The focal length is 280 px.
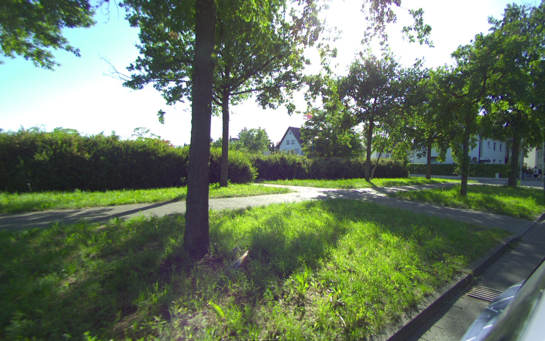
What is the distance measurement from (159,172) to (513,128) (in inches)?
861

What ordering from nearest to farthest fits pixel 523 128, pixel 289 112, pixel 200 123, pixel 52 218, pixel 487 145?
1. pixel 200 123
2. pixel 52 218
3. pixel 289 112
4. pixel 523 128
5. pixel 487 145

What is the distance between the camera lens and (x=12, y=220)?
18.8 ft

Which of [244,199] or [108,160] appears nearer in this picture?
[244,199]

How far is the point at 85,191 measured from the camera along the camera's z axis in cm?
1039

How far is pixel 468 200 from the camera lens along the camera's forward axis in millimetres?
10916

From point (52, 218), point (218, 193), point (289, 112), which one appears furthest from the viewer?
point (289, 112)

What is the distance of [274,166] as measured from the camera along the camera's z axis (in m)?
25.3

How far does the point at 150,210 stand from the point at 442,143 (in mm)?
27436

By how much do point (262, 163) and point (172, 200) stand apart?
1645 cm

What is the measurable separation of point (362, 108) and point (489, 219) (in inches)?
507

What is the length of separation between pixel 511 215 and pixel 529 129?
1374 cm

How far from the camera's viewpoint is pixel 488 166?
127 feet

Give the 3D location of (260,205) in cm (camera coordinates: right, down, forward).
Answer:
(-25, 105, 799)

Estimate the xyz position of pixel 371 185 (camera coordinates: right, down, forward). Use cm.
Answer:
(618, 106, 1688)

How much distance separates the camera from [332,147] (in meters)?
44.3

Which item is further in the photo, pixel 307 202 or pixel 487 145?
pixel 487 145

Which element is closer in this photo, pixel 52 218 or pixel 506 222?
pixel 52 218

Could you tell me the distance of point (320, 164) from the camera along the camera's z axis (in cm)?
2891

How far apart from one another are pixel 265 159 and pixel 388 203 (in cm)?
1696

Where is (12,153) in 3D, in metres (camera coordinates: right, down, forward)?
(-10.00, -0.50, 10.98)

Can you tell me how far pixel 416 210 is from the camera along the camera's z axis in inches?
329

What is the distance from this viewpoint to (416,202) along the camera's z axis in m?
10.7
